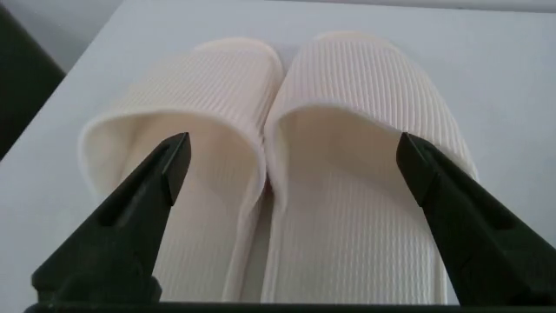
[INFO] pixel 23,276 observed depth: 194 millimeters
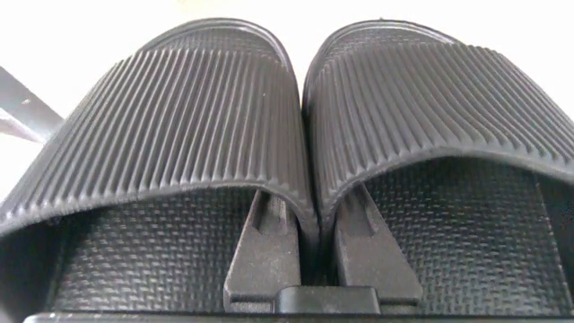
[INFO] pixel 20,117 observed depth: 367 millimeters
